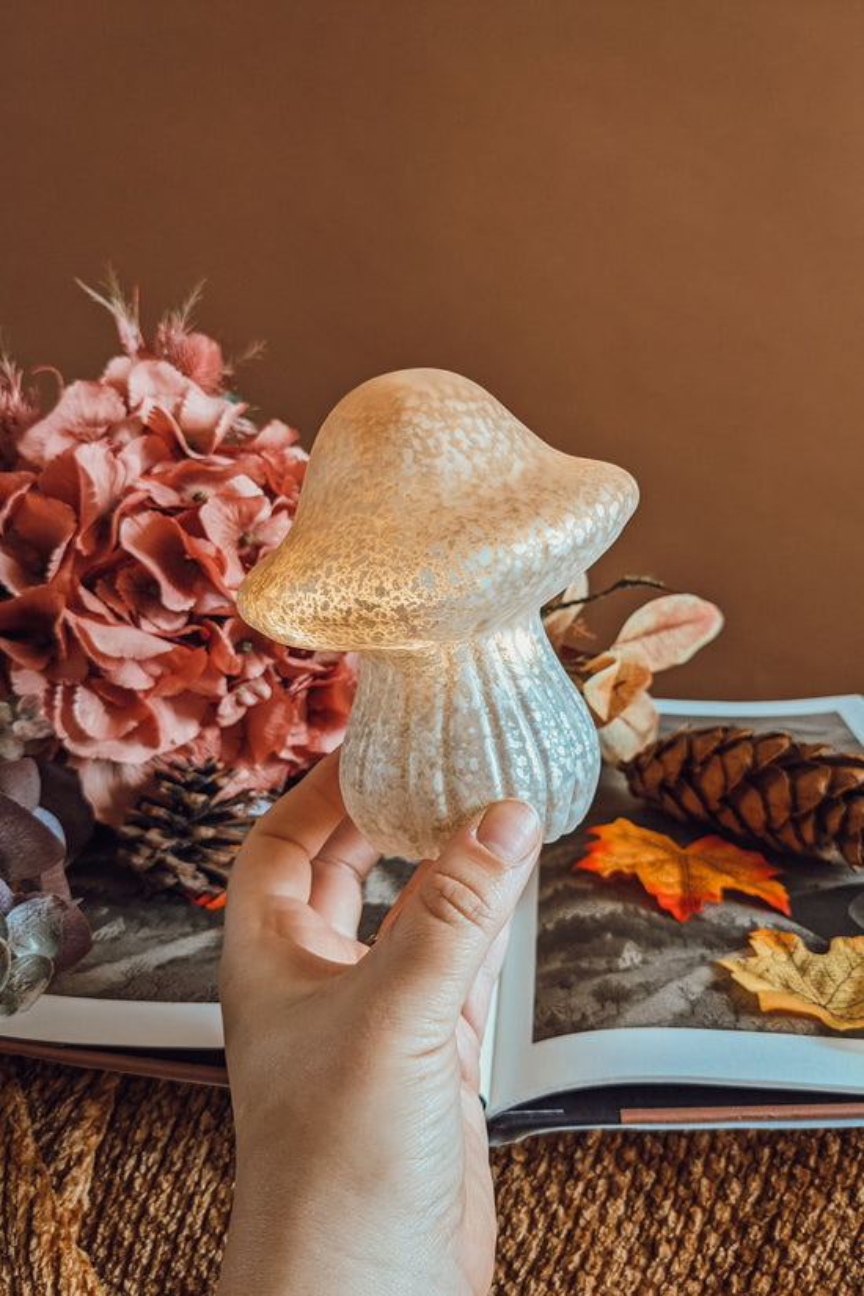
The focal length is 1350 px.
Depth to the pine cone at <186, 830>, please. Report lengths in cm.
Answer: 47.2 cm
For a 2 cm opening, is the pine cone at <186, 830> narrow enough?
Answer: no
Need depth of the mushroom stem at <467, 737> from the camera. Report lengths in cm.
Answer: 33.1 cm
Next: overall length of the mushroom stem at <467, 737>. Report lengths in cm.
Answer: 6.3 cm
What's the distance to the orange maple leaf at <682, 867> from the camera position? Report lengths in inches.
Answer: 18.8 in
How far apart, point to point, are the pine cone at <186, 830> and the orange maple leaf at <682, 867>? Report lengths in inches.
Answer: 6.9 in
